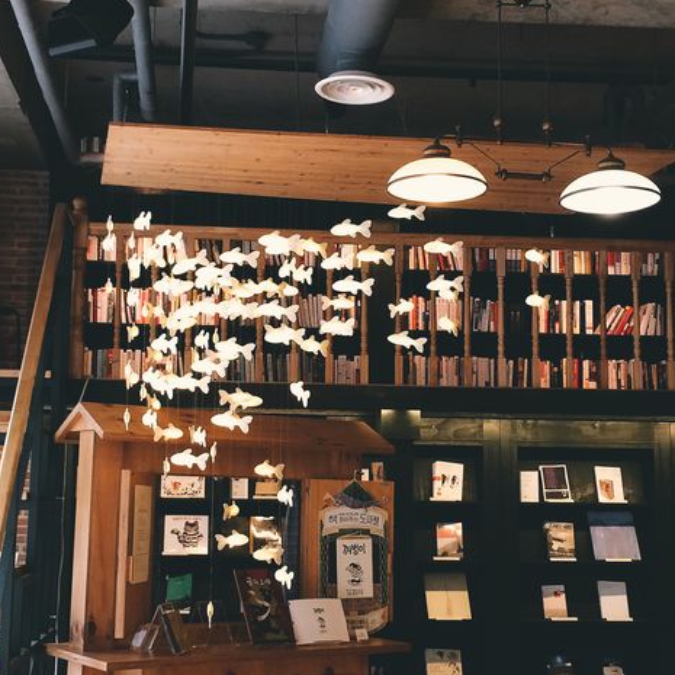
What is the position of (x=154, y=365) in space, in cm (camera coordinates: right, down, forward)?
(-113, 17, 712)

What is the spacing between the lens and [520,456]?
8.23 meters

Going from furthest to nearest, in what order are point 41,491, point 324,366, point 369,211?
1. point 369,211
2. point 324,366
3. point 41,491

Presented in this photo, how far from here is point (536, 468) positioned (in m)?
8.14

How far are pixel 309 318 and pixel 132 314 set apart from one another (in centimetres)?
117

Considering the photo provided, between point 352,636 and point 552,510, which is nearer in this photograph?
point 352,636

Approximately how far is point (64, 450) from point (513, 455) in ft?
9.66

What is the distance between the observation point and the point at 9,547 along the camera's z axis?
4998mm

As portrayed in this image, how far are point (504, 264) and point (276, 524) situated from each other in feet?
7.35

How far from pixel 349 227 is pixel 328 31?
1.43 m

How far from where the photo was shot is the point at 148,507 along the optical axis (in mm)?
5772

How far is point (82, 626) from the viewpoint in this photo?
17.5ft

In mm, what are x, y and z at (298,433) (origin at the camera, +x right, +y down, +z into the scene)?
(-203, 495, 5979)

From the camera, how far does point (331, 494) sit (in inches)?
239

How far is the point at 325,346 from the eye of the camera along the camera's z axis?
285 inches

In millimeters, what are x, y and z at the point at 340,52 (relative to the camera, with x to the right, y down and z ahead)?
(14, -1446, 5897)

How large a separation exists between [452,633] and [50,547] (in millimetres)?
2783

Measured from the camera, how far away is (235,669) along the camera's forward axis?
17.7ft

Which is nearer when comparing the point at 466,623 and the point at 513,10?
the point at 513,10

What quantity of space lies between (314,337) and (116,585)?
2.51m

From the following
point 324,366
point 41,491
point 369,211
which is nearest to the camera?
point 41,491

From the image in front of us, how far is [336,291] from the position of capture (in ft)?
24.2

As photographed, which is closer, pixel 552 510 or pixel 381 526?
pixel 381 526
